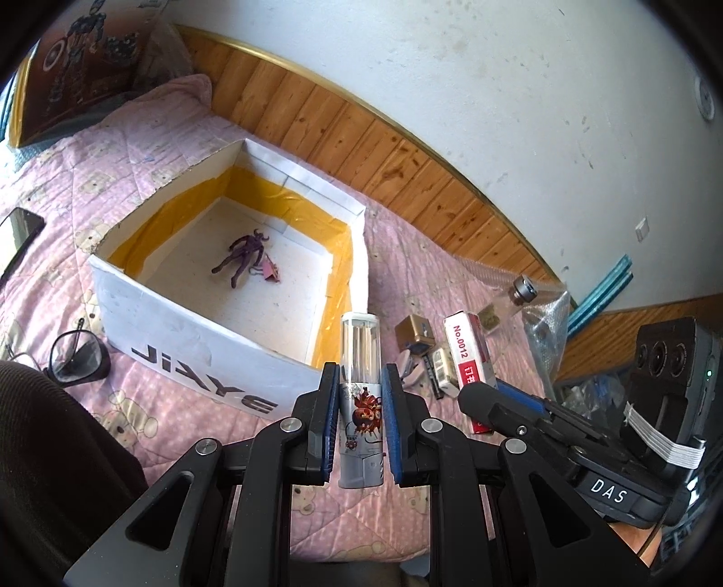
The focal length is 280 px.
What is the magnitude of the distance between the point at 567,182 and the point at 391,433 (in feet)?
3.246

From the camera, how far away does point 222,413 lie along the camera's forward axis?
9.18 inches

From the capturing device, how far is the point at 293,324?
357mm

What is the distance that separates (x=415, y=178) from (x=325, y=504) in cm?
77.5

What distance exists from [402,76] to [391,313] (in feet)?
1.959

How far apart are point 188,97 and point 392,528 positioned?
99.3 centimetres

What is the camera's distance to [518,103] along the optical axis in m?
0.534

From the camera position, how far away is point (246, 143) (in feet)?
1.130

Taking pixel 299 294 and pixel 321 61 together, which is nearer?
pixel 299 294

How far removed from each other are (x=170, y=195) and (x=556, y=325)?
126.3cm

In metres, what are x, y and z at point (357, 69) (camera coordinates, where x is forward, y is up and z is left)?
(0.532, 0.585, 0.001)

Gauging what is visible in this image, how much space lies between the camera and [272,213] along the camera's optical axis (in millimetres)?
427

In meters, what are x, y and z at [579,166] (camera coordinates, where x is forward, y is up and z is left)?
(0.617, 0.434, -0.723)

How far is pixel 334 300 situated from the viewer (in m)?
0.348

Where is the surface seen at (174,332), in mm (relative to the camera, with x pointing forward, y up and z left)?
(166, -23, 130)

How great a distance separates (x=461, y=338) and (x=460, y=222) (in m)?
0.769

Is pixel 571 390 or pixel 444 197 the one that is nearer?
pixel 444 197

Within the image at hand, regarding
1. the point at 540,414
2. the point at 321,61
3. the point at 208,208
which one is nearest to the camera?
the point at 540,414

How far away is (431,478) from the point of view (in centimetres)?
6.7

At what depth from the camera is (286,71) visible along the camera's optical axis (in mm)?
529

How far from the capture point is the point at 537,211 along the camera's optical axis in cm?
75.6

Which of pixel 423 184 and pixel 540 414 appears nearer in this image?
pixel 540 414

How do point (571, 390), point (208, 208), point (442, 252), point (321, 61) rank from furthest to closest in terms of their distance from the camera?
point (571, 390) > point (442, 252) > point (321, 61) > point (208, 208)
